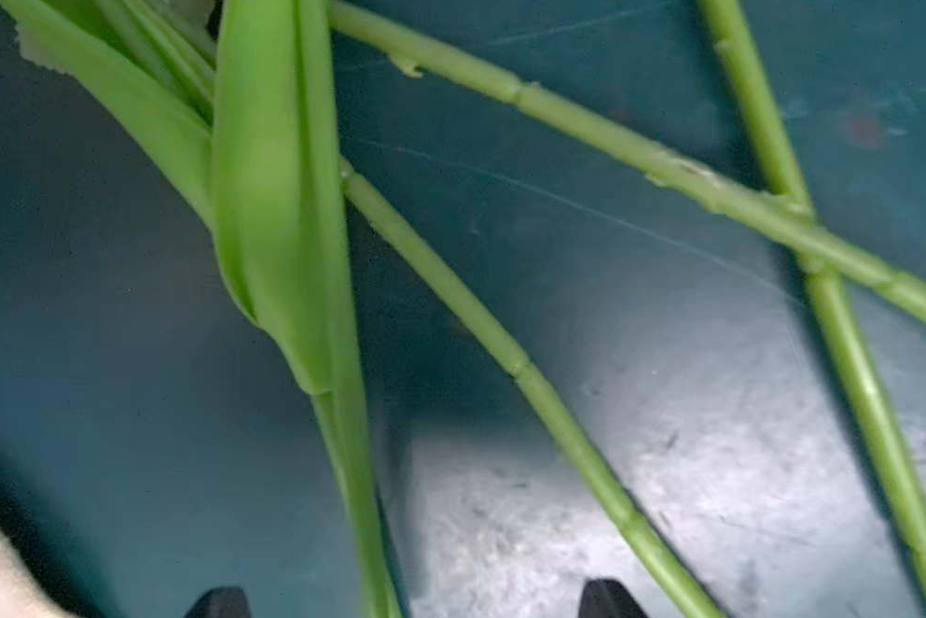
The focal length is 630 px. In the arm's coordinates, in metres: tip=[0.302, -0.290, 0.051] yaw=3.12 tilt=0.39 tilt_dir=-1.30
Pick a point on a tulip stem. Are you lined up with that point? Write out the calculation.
Tulip stem: at (356, 505)
Spot straight below the gripper: (440, 465)
Error right in the image ~ -0.017 m
Error up in the image ~ -0.005 m
Image right, in the arm's axes = (cos(yaw), sin(yaw)) = (cos(3.12), sin(3.12)) = (-1.000, 0.022)
Image up, in the arm's axes = (-sin(yaw), cos(yaw)) = (-0.022, -1.000)
Move = error right * image right + error up * image up = -0.017 * (-1.000, 0.022) + (-0.005) * (-0.022, -1.000) = (0.017, 0.005) m
New position = tip + move = (0.302, -0.290) + (0.017, 0.005) = (0.319, -0.285) m
Length of the move = sqrt(0.017**2 + 0.005**2) = 0.018 m
Lined up (within 0.02 m)? 0.018 < 0.02, so yes
